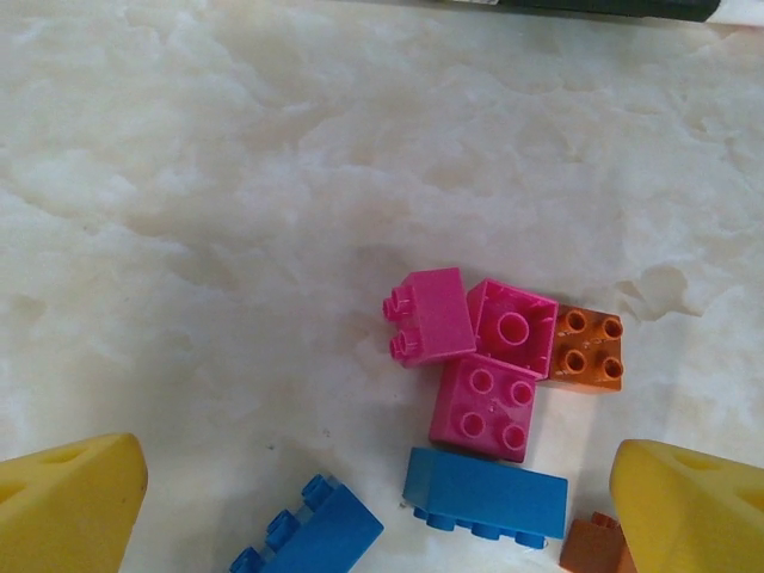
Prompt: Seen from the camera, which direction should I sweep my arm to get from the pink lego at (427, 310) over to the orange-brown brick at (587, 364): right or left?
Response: right

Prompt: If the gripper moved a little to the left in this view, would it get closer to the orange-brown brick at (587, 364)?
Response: no

